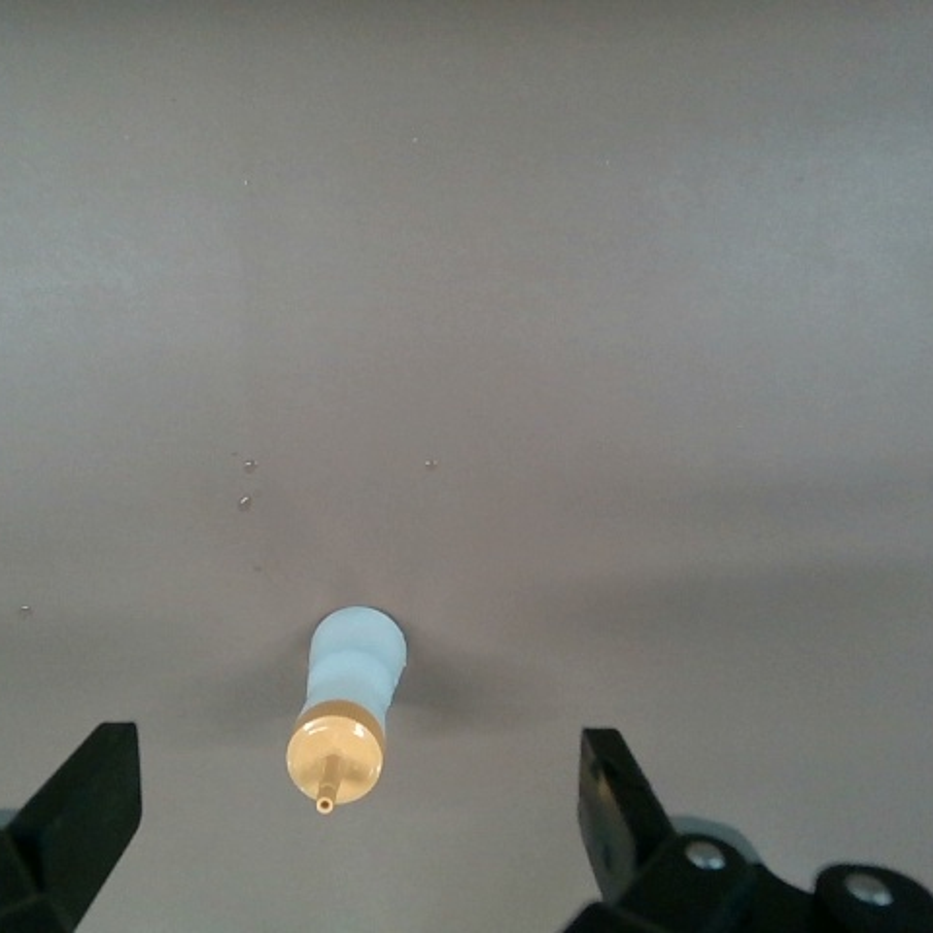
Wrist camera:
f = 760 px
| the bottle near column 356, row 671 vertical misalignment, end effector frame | down: 0.10 m |
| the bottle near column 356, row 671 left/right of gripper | left |
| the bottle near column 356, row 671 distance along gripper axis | 0.30 m |
